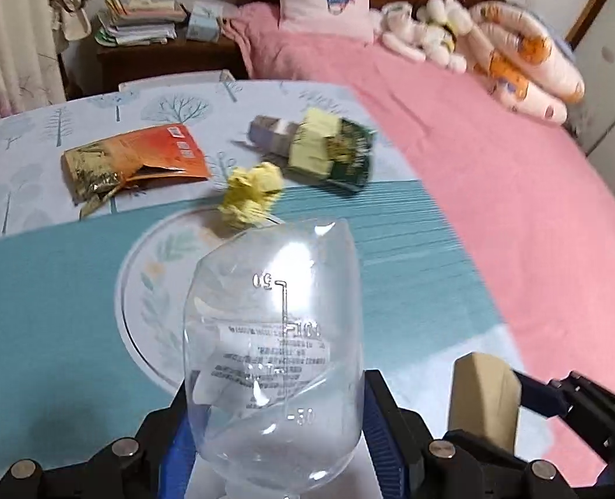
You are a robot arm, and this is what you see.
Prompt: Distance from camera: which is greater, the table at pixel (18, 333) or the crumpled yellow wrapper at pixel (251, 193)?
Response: the crumpled yellow wrapper

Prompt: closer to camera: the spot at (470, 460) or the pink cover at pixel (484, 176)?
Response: the spot at (470, 460)

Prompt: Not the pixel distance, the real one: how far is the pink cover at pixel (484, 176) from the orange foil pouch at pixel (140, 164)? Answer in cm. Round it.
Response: ~84 centimeters

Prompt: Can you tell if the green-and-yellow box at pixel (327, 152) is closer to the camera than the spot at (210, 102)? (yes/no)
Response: yes

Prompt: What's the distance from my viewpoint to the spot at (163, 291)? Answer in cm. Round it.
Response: ~29 centimeters

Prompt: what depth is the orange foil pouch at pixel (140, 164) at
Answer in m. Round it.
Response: ~0.32 meters

